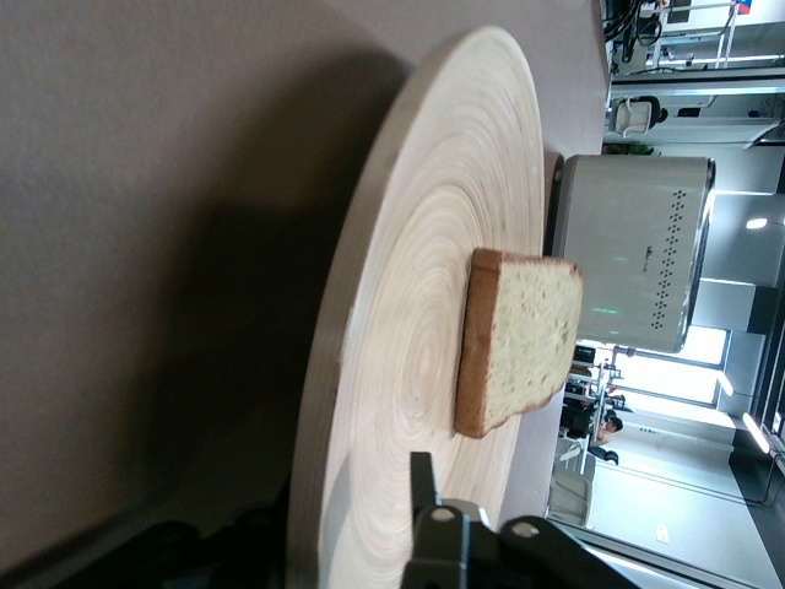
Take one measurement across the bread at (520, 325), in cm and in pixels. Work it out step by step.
Physical span ≈ 11.2 cm
Endpoints: (509, 416), (529, 256)
Apparent span = √((529 - 509)² + (416 - 256)²) = 161 px
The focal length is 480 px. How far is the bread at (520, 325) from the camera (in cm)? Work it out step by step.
Distance = focal length × physical span / apparent span = 480 × 11.2 / 161 = 33.4 cm
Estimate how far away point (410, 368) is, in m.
0.221
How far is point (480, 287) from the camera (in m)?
0.283
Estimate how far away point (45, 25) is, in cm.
8.5
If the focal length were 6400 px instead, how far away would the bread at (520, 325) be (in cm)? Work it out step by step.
Distance = focal length × physical span / apparent span = 6400 × 11.2 / 161 = 445.2 cm
